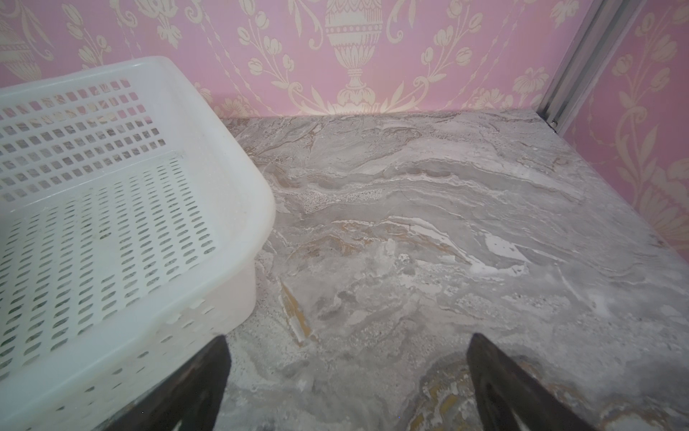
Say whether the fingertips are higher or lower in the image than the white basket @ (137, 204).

In the image, the fingertips appear lower than the white basket @ (137, 204).

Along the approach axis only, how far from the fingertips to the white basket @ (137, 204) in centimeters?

It's 18.7 cm.

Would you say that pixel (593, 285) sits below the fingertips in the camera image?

No.

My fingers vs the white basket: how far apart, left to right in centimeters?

Roughly 23.3 cm left.

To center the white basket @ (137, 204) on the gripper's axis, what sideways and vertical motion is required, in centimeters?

Shift 23.3 cm left and 3.0 cm down.

